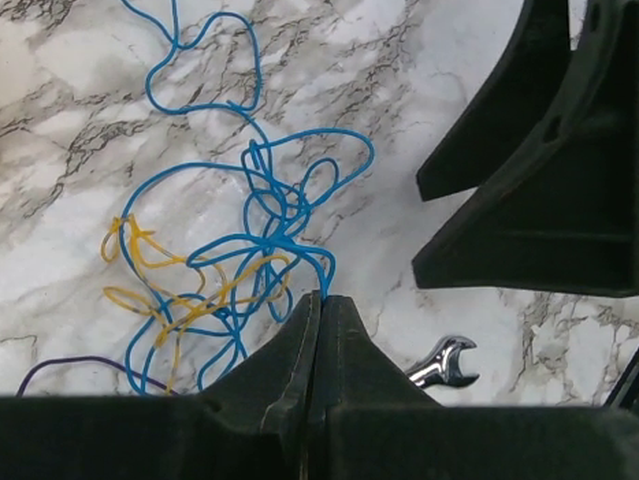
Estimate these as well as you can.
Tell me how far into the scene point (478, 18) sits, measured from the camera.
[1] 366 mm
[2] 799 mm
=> 1
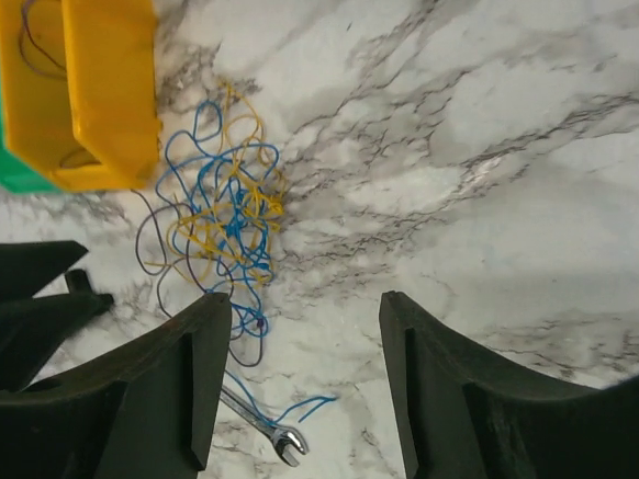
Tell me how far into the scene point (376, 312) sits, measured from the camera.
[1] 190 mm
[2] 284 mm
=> 2
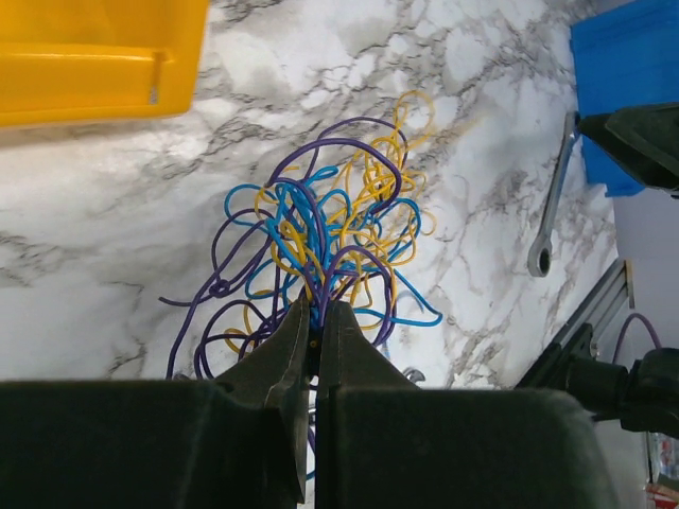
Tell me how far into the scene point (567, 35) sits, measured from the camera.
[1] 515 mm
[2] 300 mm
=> 1
